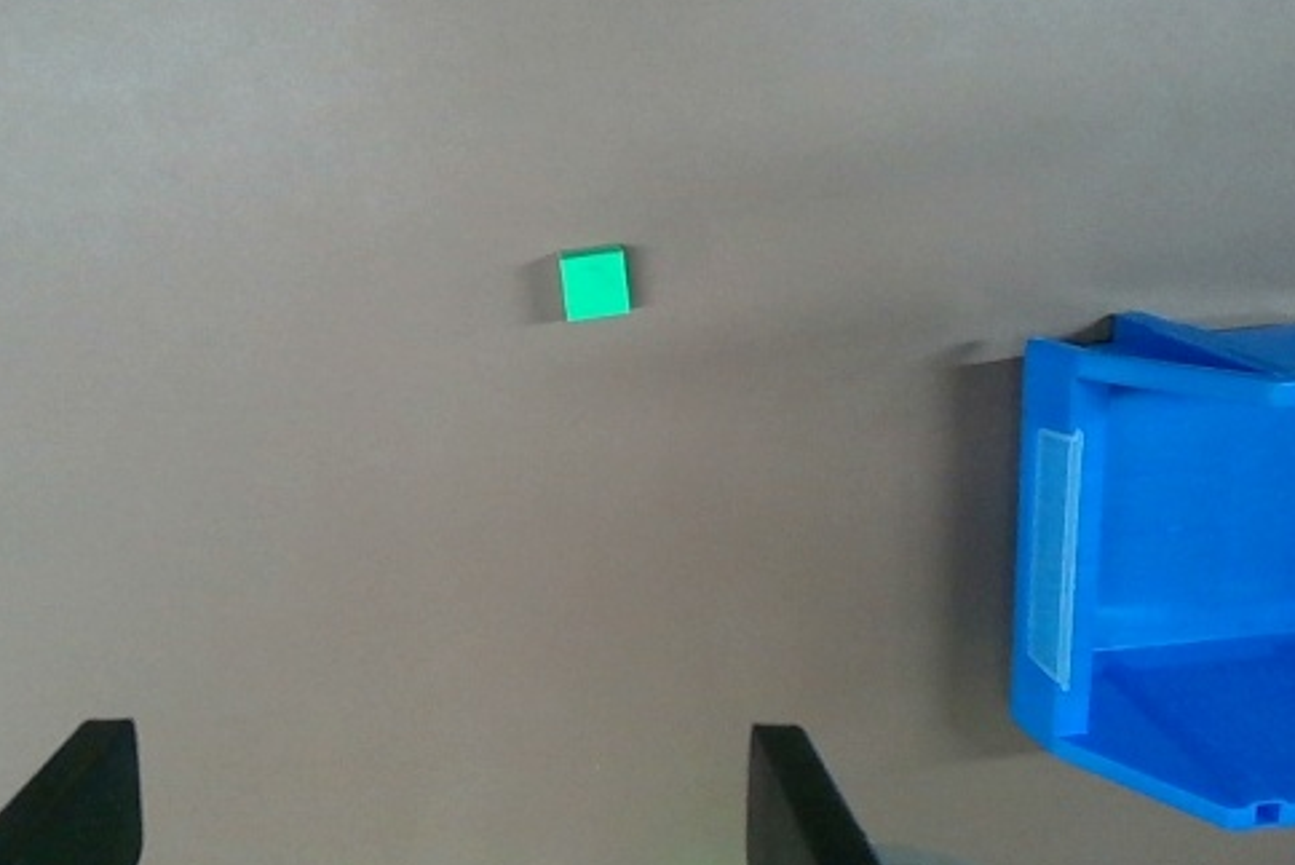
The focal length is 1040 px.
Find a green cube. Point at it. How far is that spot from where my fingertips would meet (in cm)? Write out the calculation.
Where the fingertips would meet: at (446, 792), depth ≈ 16.4 cm
Green cube: at (595, 274), depth ≈ 59.1 cm
Ahead = object depth - fingertip depth = 59.1 - 16.4 = 42.7 cm
Right of the fingertips ≈ 5.8 cm
Down from the fingertips ≈ -13.3 cm
Total distance = √(ahead² + right² + down²) = √(42.7² + 5.8² + (-13.3)²) = 45.1 cm
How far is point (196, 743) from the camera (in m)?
0.679
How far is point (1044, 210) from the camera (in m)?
0.595
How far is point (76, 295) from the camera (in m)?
0.607
